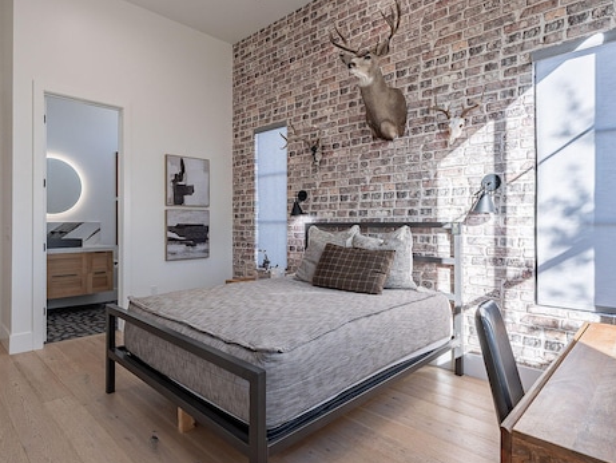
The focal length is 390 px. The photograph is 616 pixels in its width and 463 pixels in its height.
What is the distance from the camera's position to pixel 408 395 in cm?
286

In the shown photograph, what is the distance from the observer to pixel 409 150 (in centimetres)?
356

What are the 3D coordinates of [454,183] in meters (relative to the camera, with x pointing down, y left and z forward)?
(-0.39, -1.17, 3.32)

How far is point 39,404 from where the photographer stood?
241 centimetres

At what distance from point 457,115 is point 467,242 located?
1008 millimetres

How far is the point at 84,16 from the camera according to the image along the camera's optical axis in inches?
147

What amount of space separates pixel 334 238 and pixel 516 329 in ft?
4.99

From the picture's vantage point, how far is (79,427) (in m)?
2.18

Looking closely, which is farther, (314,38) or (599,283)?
(314,38)

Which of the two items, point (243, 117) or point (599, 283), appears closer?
point (599, 283)

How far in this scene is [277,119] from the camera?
15.3 feet

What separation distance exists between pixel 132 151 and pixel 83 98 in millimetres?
718

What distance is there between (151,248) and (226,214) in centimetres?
115

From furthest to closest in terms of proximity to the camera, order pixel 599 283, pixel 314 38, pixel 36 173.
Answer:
pixel 314 38
pixel 36 173
pixel 599 283

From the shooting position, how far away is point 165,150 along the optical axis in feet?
14.8

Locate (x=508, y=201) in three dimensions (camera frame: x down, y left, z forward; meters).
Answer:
(-0.23, -1.45, 3.06)

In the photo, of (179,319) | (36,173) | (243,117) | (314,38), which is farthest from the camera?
(243,117)

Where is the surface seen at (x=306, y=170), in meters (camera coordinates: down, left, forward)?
(-0.67, 0.03, 4.35)

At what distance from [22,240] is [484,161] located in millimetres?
4008

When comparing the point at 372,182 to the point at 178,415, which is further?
the point at 372,182

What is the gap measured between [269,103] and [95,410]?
145 inches

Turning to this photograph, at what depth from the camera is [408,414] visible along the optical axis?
258 centimetres

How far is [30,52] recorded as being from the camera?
3.35 m
